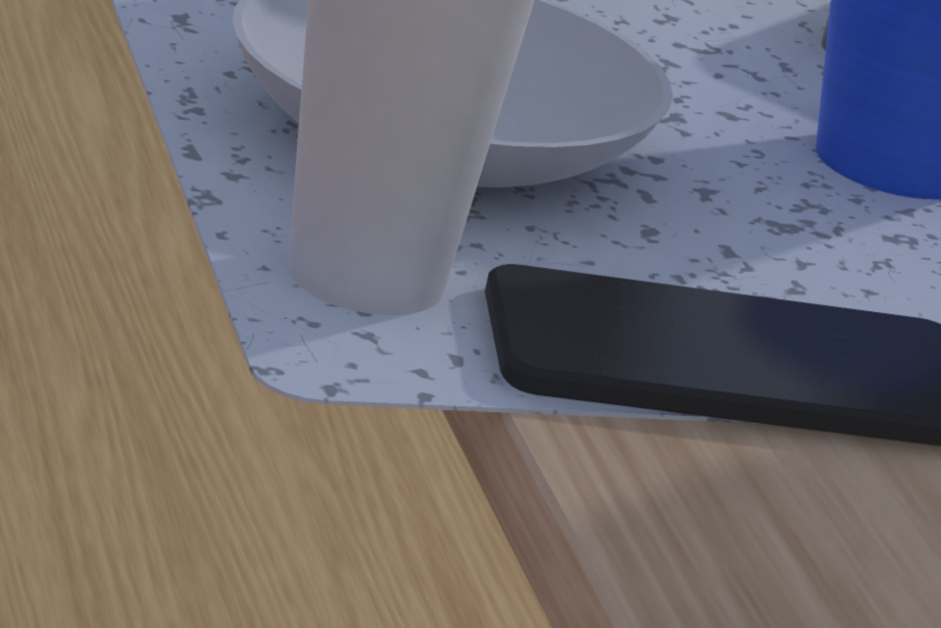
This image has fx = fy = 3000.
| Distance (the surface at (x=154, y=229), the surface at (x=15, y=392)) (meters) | 0.362 |
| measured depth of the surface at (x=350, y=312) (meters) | 0.861 |
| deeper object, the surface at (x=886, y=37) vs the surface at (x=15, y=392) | surface at (x=15, y=392) |
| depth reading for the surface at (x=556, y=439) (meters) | 0.818 |
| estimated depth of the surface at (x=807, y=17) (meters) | 1.166 |
